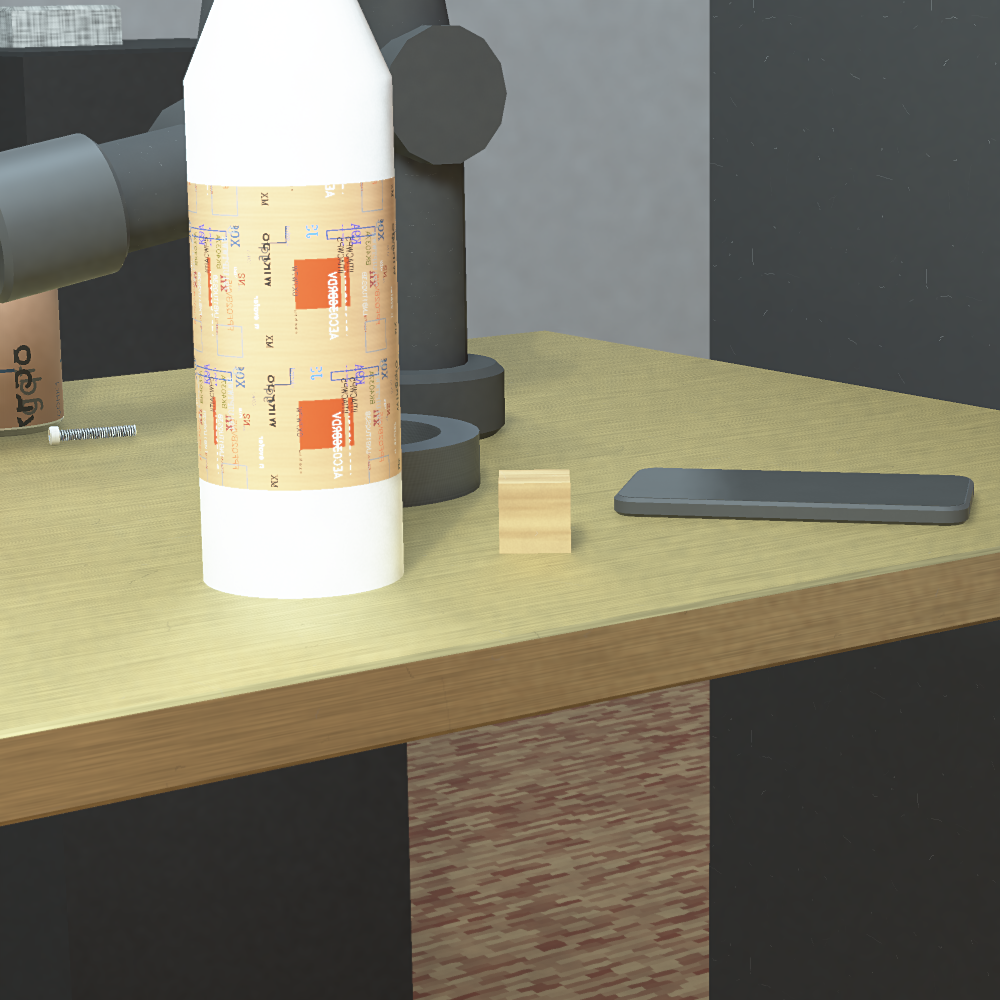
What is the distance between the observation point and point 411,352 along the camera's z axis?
124.4cm

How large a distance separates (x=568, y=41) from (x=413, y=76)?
333.2cm

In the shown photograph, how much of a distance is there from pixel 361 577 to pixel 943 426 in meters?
0.43

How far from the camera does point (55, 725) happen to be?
781mm

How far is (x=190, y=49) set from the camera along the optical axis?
2385 mm

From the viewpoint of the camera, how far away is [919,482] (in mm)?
1087

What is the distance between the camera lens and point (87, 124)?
7.666ft

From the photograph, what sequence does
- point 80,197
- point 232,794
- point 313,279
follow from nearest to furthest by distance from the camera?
point 313,279
point 80,197
point 232,794

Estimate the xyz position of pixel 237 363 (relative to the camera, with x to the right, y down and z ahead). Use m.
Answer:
(-0.095, -0.049, 0.921)

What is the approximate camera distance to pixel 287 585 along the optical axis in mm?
933

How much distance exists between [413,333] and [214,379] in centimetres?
32.1

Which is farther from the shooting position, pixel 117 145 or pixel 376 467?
pixel 117 145

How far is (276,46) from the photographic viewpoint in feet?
2.95

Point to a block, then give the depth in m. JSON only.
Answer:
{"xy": [534, 511], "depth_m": 0.998}

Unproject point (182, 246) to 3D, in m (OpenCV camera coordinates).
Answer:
(-0.299, -0.239, 2.410)

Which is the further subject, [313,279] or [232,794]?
[232,794]

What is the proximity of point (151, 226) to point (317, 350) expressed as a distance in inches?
10.87

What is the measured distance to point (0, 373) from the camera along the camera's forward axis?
1273mm
